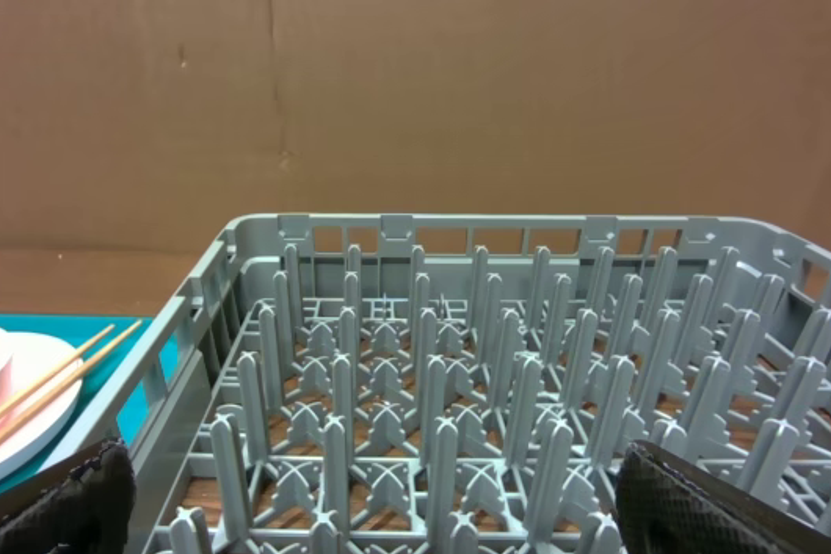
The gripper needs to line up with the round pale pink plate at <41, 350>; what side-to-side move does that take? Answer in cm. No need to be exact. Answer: Left: 26 centimeters
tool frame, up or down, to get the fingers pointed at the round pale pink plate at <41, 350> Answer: Down
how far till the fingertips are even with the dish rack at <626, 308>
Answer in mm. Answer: ~286 millimeters
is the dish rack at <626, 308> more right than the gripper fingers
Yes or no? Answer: Yes
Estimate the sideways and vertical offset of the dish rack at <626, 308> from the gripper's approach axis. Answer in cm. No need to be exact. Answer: Right: 20 centimeters / down: 12 centimeters
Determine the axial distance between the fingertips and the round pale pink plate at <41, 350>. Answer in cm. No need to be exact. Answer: ~26 centimeters
